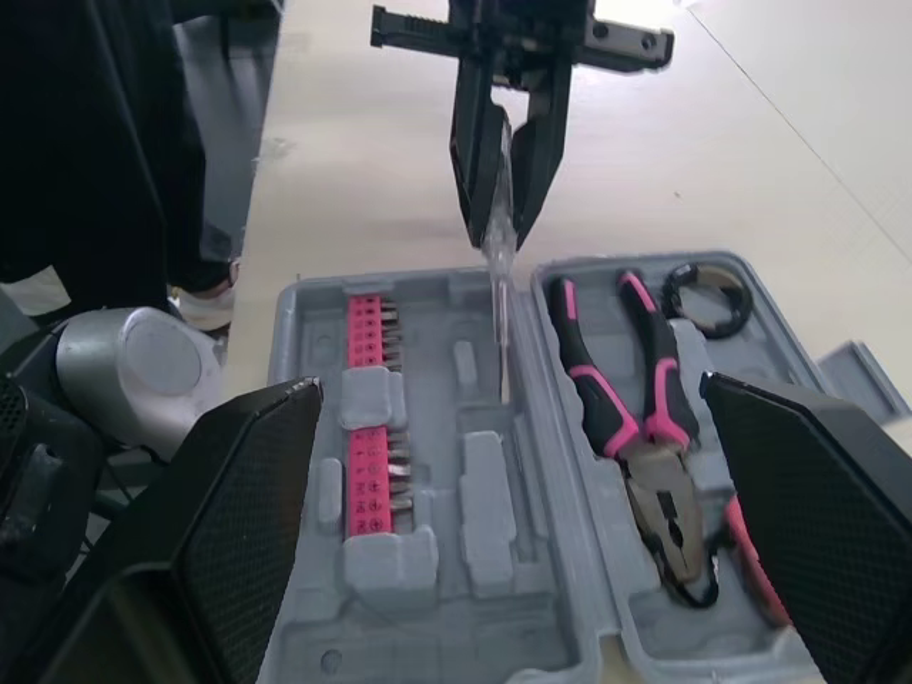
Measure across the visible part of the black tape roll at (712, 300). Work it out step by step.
Real size ≈ 4.5 cm
Edges: (668, 276), (747, 319)
Size in pixels = √((747 − 668)² + (319 − 276)²) = 90 px
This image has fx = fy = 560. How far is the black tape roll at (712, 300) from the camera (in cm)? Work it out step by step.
Distance = focal length × real size / size in pixels = 560 × 4.5 / 90 = 28.0 cm
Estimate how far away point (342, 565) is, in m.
0.21
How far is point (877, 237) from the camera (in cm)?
35.9
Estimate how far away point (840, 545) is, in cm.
6.5
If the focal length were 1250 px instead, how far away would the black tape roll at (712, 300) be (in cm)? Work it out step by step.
Distance = focal length × real size / size in pixels = 1250 × 4.5 / 90 = 62.5 cm
